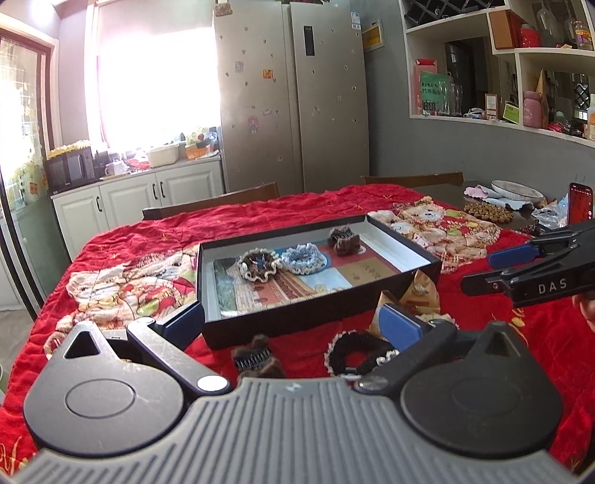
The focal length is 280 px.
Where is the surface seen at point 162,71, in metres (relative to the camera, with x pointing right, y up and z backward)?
(-1.090, 1.357, -1.794)

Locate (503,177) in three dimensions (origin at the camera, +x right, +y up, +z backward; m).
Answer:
(0.842, 0.238, -0.868)

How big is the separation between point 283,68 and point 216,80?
383mm

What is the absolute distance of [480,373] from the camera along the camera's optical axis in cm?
5.4

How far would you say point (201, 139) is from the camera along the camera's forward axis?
1.863 metres

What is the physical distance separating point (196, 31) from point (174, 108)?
2.368ft

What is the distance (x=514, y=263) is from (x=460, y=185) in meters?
0.859

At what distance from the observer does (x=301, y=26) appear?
1.284 metres

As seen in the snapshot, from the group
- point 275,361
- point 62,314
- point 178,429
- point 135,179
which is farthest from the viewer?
point 135,179

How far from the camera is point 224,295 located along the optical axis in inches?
14.42

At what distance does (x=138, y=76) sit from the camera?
1744mm

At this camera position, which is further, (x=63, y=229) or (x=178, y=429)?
(x=63, y=229)

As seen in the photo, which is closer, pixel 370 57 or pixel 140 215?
pixel 370 57

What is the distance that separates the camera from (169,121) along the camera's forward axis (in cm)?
196.1

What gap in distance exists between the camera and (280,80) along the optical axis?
1.382 metres

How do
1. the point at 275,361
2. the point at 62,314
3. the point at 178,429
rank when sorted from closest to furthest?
the point at 178,429, the point at 275,361, the point at 62,314

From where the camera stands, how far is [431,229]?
1.762 feet

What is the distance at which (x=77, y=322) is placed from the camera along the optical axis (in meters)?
0.305

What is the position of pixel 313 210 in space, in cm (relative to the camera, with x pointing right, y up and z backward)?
(4.6, 6.6, -68.5)

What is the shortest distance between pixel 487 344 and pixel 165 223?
70.4 centimetres

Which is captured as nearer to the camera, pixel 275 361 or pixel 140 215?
pixel 275 361

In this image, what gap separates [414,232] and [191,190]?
1617mm

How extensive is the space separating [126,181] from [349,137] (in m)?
1.507
